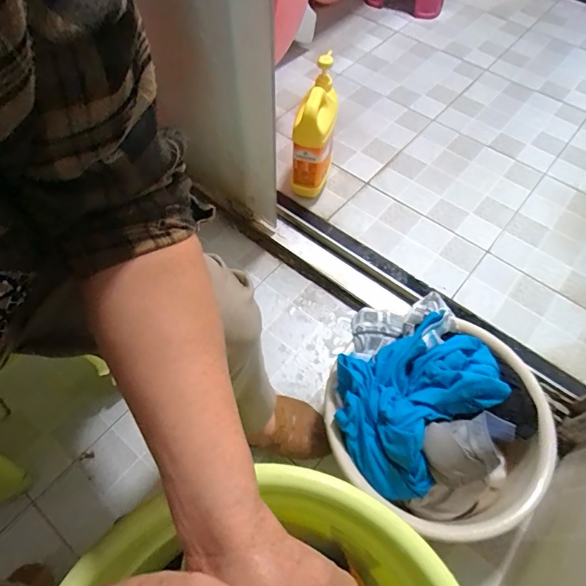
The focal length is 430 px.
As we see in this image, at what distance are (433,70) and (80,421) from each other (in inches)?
48.11

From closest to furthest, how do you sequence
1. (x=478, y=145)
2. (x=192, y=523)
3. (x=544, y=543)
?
(x=192, y=523) < (x=544, y=543) < (x=478, y=145)

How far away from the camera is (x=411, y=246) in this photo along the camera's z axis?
0.91 meters

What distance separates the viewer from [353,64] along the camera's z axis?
1.25 meters

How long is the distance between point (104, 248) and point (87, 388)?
58.0 cm

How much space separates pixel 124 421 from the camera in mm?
731

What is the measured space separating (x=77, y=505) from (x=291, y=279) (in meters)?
0.53

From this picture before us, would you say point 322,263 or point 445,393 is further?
point 322,263

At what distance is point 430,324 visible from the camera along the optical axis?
64.2 cm

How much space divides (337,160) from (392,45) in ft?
1.61

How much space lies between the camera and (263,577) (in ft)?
0.71

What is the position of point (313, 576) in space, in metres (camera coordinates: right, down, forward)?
(0.011, 0.147, 0.226)

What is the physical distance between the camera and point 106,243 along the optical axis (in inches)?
10.67

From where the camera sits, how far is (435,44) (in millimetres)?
1294

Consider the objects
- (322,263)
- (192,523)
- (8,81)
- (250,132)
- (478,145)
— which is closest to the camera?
(8,81)

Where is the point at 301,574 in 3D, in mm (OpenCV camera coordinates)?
(5, 145, 224)

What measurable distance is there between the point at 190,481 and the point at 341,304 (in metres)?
0.64

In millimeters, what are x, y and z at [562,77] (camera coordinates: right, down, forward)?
(755, -606, 1220)

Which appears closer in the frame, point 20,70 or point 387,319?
point 20,70

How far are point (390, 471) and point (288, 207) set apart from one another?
552 millimetres

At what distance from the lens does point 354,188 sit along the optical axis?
1.00 metres

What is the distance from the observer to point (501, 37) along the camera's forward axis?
1.31 meters

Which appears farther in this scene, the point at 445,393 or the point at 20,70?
the point at 445,393
